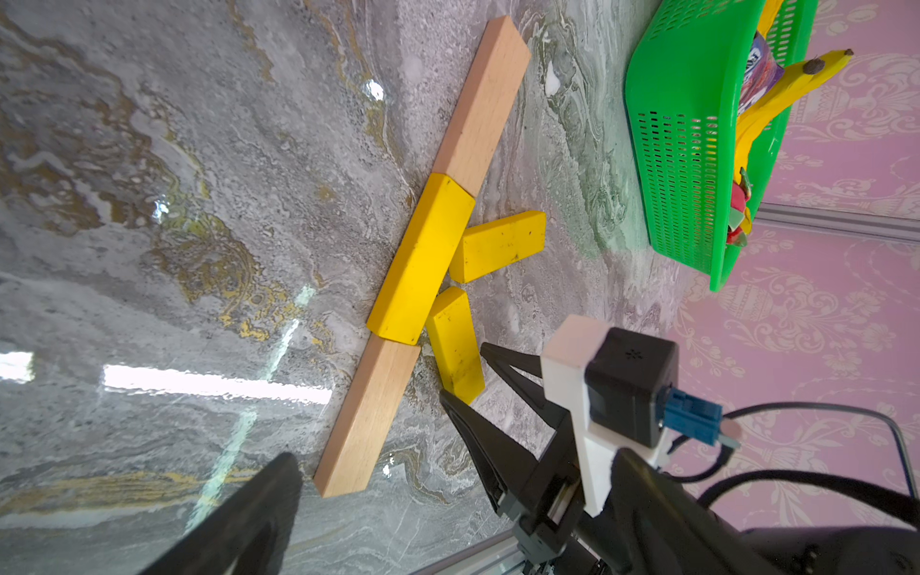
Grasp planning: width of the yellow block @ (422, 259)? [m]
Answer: 0.032
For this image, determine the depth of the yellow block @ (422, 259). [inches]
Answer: 7.1
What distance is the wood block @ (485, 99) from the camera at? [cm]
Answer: 18.1
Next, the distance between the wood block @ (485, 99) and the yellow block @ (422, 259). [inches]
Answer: 3.6
